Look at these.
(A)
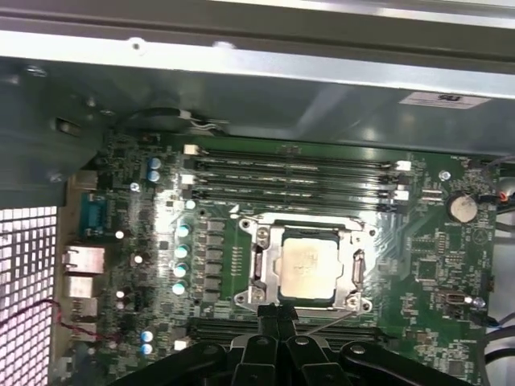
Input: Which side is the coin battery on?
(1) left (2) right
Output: 2
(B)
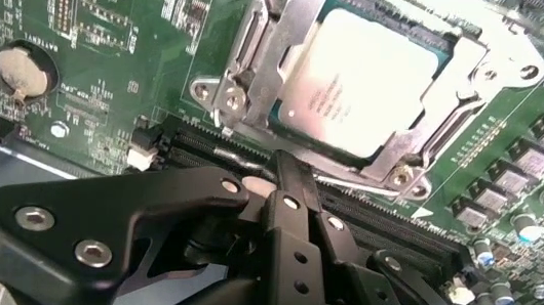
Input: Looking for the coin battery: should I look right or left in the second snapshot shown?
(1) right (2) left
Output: 2
